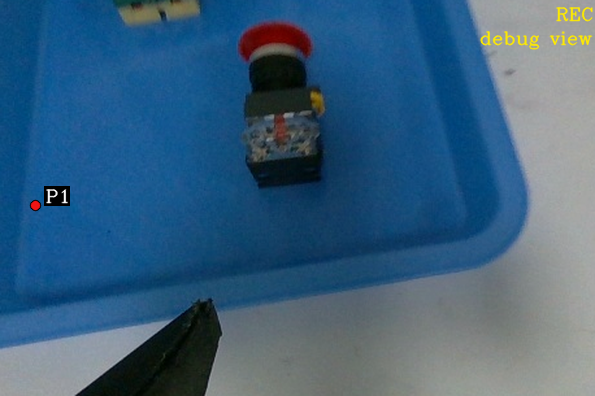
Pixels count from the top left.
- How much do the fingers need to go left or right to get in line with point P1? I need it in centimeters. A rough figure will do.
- It comes to 19 centimetres left.
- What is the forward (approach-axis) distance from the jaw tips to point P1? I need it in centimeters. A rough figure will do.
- 16 centimetres forward.
